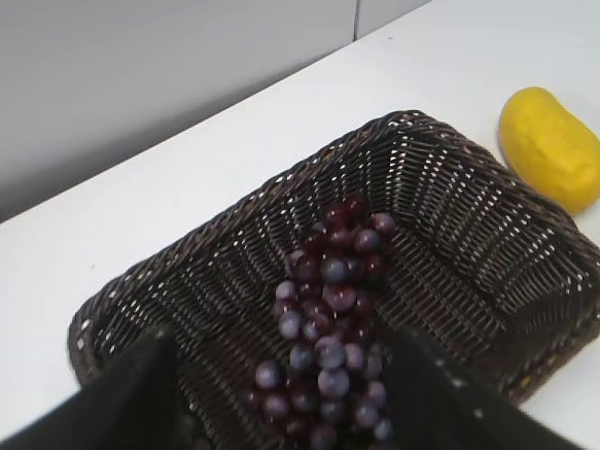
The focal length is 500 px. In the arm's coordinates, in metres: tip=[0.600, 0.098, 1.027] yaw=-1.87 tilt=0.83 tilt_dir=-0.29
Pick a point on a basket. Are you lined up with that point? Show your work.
Basket: pixel (461, 201)
Spot straight below the gripper: (278, 441)
Offset right in the image ≈ 0.128 m
Offset up in the image ≈ 0.158 m
Image right, in the arm's axes = (cos(yaw), sin(yaw)) = (cos(-1.87), sin(-1.87)) = (-0.295, -0.956)
Image up, in the arm's axes = (-sin(yaw), cos(yaw)) = (0.956, -0.295)
Move = offset right × image right + offset up × image up = 0.128 × (-0.295, -0.956) + 0.158 × (0.956, -0.295) = (0.113, -0.169) m
Goal = tip + move = (0.600, 0.098) + (0.113, -0.169) = (0.713, -0.071) m
Distance to move = √(0.113² + (-0.169)²) = 0.203 m
Lined up (within 0.02 m)? 0.203 ≥ 0.02, so no
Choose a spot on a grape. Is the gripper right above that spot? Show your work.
Grape: pixel (327, 341)
Spot straight below the gripper: (278, 441)
Offset right in the image ≈ 0.032 m
Offset up in the image ≈ 0.060 m
Image right, in the arm's axes = (cos(yaw), sin(yaw)) = (cos(-1.87), sin(-1.87)) = (-0.295, -0.956)
Image up, in the arm's axes = (-sin(yaw), cos(yaw)) = (0.956, -0.295)
Move = offset right × image right + offset up × image up = 0.032 × (-0.295, -0.956) + 0.060 × (0.956, -0.295) = (0.048, -0.048) m
Goal = tip + move = (0.600, 0.098) + (0.048, -0.048) = (0.648, 0.050) m
Distance to move = √(0.048² + (-0.048)²) = 0.068 m
Lined up (within 0.02 m)? 0.068 ≥ 0.02, so no
